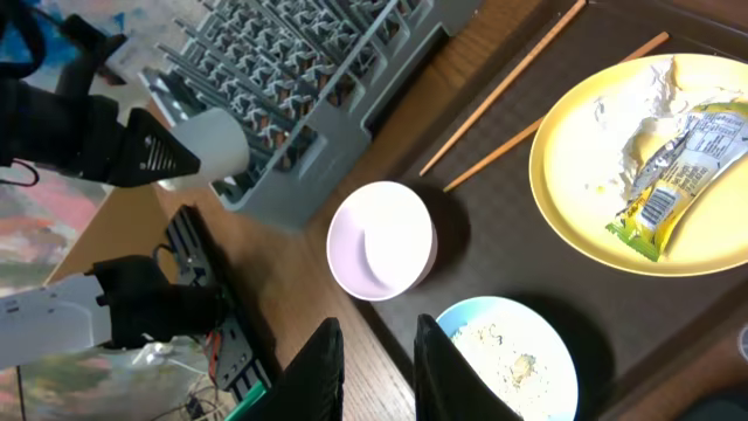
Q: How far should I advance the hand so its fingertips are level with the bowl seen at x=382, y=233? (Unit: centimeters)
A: Around 30.0 centimeters to go.
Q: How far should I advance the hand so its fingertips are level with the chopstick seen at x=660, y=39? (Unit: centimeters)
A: Around 29.4 centimeters to go.
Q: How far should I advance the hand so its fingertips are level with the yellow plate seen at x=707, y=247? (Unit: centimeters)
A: Around 17.1 centimeters to go.
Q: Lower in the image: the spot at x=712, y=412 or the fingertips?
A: In the image, the spot at x=712, y=412 appears lower than the fingertips.
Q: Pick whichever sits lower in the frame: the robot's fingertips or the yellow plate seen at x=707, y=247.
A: In the frame, the robot's fingertips appear lower than the yellow plate seen at x=707, y=247.
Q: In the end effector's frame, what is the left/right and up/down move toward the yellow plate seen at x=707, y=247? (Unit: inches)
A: It's 9.8 inches to the right and 2.8 inches down.
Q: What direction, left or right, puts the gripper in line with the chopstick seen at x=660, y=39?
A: Right, as far as I can tell.
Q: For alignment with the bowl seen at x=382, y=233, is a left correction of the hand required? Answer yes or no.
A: No.
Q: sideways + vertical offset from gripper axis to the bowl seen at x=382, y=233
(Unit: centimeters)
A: Aligning the claw with the bowl seen at x=382, y=233 in the end effector's frame takes 1.1 centimeters to the right and 12.9 centimeters down.
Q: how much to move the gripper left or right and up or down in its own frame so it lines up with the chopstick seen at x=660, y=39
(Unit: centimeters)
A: The in-plane displacement from the gripper axis to the chopstick seen at x=660, y=39 amounts to 25.4 centimeters to the right and 7.0 centimeters up.
